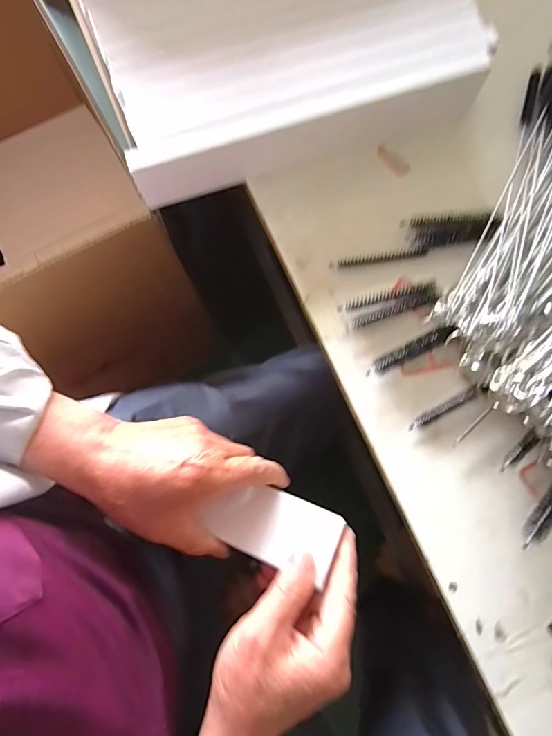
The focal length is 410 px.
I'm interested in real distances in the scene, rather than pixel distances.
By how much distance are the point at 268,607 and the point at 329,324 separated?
21.6 centimetres

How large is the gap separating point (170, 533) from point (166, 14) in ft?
1.418

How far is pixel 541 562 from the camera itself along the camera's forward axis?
11.67 inches

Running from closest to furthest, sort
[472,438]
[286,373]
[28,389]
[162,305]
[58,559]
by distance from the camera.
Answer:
[58,559] < [28,389] < [472,438] < [286,373] < [162,305]

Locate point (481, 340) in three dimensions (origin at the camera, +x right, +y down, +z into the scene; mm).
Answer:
(156, -21, 310)

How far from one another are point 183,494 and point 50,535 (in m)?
0.085

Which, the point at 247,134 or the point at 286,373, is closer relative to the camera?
the point at 247,134

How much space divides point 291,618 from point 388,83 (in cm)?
41.4

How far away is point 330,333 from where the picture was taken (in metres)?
0.341

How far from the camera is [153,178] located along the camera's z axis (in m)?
0.336

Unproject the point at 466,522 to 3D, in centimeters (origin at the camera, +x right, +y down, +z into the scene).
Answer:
(14.3, 11.6, 30.6)

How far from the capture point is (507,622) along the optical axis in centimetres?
28.9

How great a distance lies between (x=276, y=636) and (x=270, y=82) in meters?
0.414

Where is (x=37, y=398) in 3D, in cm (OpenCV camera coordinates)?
(-17.0, 2.2, 29.1)

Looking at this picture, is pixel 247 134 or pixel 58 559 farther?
pixel 247 134

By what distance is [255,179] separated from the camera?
1.212 ft

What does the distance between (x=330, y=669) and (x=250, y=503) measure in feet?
0.397

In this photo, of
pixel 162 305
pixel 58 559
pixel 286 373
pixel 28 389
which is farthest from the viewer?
pixel 162 305

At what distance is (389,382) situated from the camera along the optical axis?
1.079 ft

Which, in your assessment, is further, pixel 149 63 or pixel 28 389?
pixel 149 63

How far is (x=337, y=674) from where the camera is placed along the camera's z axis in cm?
25.7

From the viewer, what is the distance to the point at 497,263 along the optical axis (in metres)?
0.323

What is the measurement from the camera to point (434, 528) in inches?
12.12
